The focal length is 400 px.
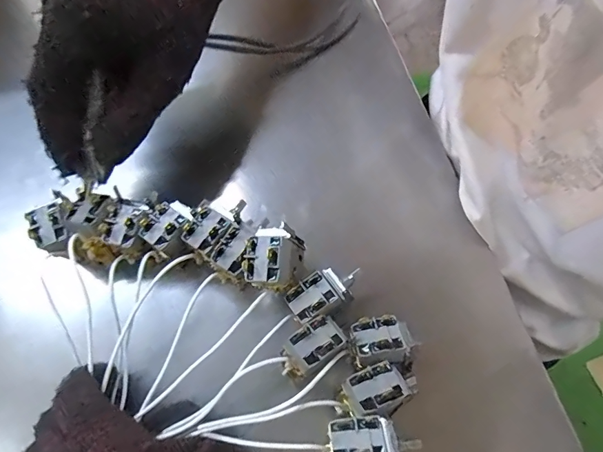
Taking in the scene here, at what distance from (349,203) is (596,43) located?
269mm

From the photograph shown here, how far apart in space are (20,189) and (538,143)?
0.653 metres

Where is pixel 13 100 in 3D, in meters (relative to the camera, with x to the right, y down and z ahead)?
(-0.390, -0.171, 0.532)

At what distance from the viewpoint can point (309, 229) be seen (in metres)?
0.453

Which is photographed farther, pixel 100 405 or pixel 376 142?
pixel 376 142

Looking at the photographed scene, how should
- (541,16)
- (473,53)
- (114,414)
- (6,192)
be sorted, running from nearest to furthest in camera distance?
(114,414) < (541,16) < (473,53) < (6,192)

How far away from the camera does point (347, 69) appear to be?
0.413 meters

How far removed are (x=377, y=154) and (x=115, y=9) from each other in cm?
29.8

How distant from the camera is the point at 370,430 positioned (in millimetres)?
222

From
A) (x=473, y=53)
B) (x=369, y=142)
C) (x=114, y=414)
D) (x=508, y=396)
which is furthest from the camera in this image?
(x=369, y=142)

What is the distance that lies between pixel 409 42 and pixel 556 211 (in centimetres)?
31.8

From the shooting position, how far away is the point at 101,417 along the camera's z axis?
221 mm

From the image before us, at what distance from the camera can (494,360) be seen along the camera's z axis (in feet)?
1.335

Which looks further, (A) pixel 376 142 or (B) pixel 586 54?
(A) pixel 376 142

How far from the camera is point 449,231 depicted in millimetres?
453

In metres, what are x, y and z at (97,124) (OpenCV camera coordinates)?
(-0.130, -0.065, 0.253)

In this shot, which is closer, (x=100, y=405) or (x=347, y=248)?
(x=100, y=405)

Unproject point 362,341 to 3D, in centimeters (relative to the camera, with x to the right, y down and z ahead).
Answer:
(3.7, 7.1, 25.1)

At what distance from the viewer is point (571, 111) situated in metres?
0.247

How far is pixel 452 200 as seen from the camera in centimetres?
45.3

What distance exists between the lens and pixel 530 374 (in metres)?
0.387

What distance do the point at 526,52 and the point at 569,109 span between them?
53 mm
